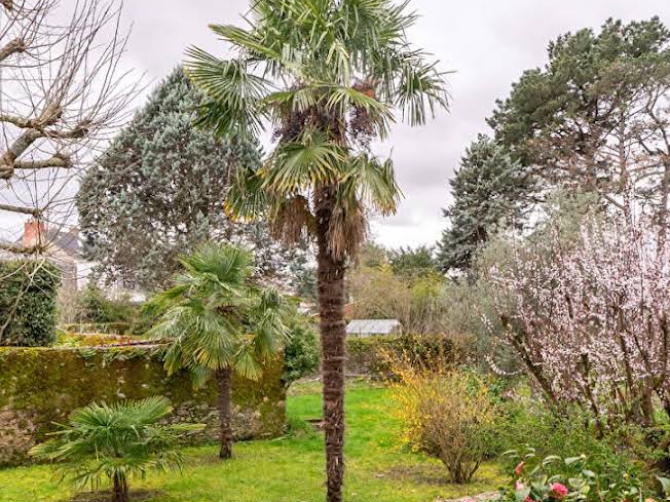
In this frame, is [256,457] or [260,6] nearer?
[260,6]

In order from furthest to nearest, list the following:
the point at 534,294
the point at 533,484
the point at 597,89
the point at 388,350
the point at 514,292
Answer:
the point at 597,89 → the point at 388,350 → the point at 514,292 → the point at 534,294 → the point at 533,484

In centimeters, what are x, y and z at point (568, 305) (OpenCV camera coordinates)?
(288, 69, 746)

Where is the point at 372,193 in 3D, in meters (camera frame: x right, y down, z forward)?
(0.39, -0.58, 6.46)

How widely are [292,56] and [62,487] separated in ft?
19.0

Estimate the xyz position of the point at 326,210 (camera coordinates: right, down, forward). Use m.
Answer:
(-0.10, -0.41, 6.58)

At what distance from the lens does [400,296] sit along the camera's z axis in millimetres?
18450

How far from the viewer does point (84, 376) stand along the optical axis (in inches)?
346

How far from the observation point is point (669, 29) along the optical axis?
816 inches

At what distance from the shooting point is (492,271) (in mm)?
9952

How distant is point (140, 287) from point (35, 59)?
642 inches

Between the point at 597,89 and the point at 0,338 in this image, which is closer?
the point at 0,338

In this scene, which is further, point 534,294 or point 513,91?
point 513,91

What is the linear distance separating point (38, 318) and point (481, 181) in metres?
16.0

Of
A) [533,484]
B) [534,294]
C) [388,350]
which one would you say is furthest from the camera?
[388,350]

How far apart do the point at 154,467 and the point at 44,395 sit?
9.33 ft

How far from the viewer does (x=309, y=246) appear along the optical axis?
8.04 meters

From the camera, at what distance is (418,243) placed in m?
28.7

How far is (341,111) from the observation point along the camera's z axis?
6.55 metres

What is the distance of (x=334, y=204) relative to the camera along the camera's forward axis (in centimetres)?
649

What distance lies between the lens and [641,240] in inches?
273

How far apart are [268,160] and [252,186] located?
51 cm

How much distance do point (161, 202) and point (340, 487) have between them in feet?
49.6
